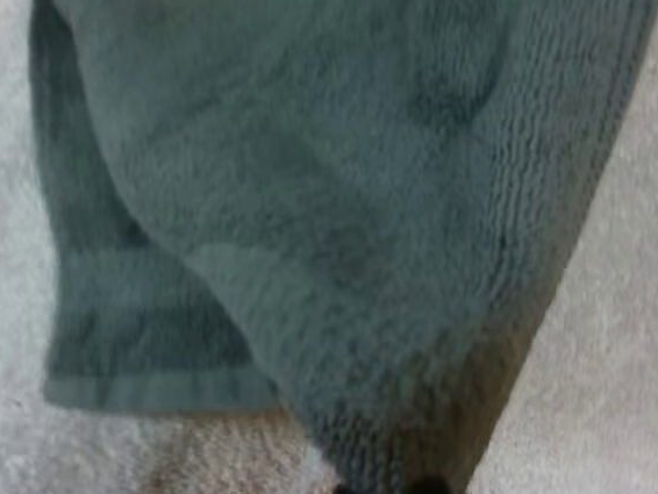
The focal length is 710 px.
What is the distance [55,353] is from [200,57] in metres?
0.111

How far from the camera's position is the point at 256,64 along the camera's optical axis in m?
0.190

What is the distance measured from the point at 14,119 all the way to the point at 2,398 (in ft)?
0.371

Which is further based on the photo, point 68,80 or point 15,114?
point 15,114

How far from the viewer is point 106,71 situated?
18.7 centimetres

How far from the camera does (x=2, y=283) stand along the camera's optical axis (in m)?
0.286

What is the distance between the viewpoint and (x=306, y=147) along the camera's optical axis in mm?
177

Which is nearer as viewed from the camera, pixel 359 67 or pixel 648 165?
pixel 359 67

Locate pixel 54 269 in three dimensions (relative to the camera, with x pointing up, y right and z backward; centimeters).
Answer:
(-0.8, -9.6, -25.2)

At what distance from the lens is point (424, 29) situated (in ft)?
0.618

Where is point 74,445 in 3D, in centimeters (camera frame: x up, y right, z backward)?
(-7.6, -9.6, -27.3)

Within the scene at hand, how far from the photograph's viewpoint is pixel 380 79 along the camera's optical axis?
0.612 ft

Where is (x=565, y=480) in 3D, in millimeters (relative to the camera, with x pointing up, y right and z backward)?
(-92, 93, -275)

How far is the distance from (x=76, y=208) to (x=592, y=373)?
0.207m

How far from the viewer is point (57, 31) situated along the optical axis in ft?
0.689

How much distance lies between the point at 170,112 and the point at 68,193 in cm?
3.6

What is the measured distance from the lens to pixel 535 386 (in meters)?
0.283

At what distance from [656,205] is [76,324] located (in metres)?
0.237

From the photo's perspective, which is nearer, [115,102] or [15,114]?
[115,102]

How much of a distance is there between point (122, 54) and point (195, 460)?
0.158 m

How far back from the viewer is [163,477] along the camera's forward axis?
0.272 meters
